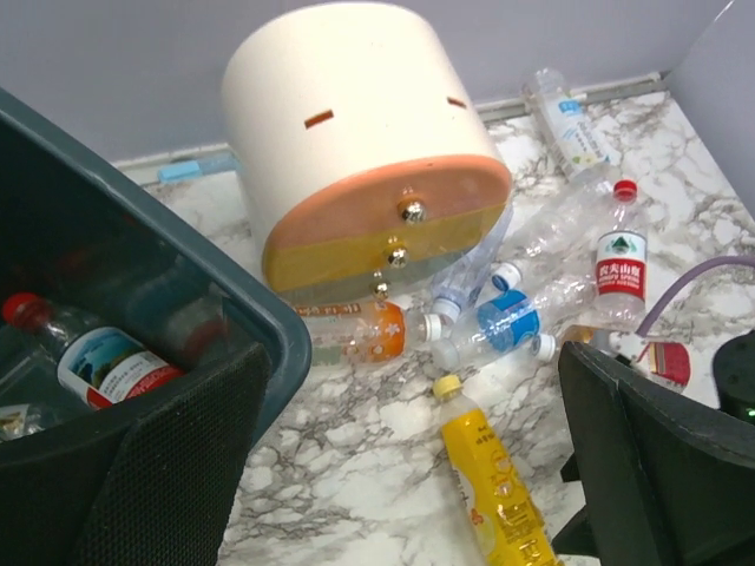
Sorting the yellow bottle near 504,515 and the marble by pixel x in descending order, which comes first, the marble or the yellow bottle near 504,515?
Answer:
the yellow bottle
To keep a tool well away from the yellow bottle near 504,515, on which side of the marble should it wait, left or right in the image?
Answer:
left
